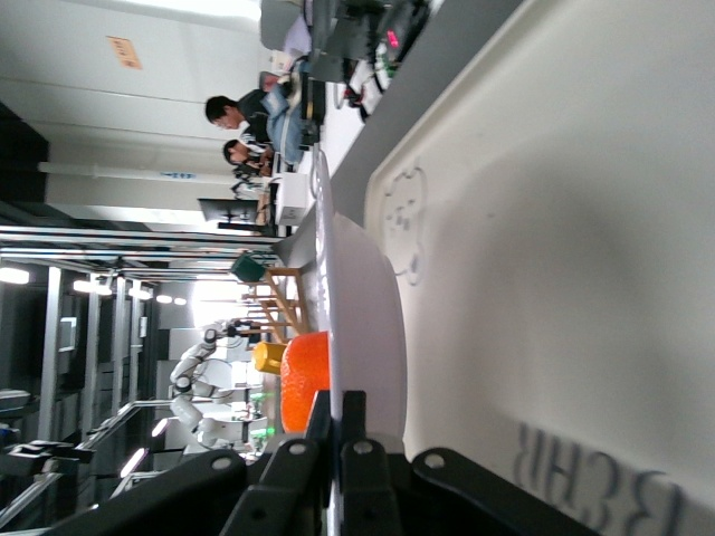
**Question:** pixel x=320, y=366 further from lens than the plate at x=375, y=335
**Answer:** yep

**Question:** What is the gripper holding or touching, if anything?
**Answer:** The gripper is holding a pale plate by its rim.

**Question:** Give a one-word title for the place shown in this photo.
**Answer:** Lab

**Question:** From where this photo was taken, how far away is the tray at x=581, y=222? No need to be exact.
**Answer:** Approximately 160 mm.

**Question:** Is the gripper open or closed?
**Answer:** Closed on something thin

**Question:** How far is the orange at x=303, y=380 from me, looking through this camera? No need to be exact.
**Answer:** About 217 mm from the camera.

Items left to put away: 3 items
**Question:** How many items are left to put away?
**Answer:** There are 3 items left to put away.

